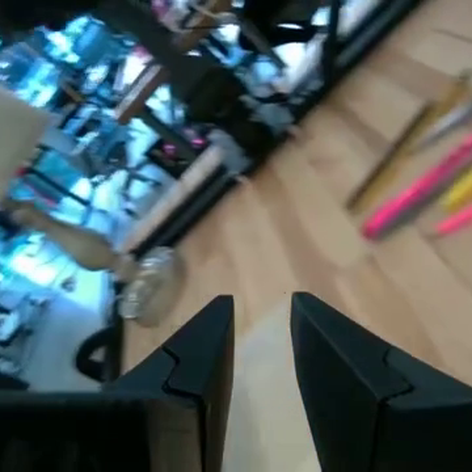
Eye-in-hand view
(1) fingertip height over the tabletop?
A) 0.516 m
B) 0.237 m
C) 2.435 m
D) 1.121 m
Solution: B
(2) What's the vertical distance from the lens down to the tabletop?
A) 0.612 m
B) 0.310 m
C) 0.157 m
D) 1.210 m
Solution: B
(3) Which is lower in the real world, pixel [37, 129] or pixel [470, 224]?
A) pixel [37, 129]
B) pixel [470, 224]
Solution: B
